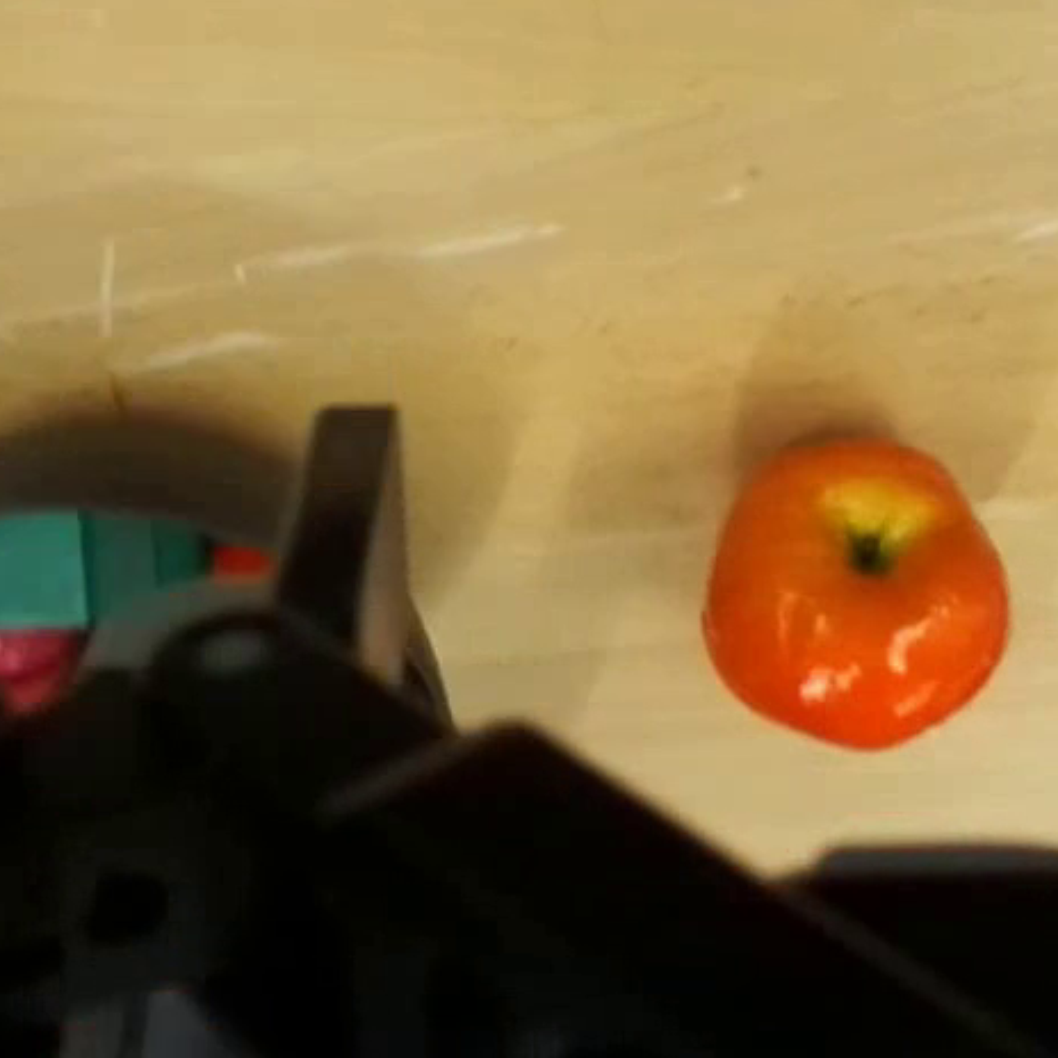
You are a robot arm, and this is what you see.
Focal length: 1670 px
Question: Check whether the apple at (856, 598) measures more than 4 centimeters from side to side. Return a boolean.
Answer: True

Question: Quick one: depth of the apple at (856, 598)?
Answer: Around 414 millimeters

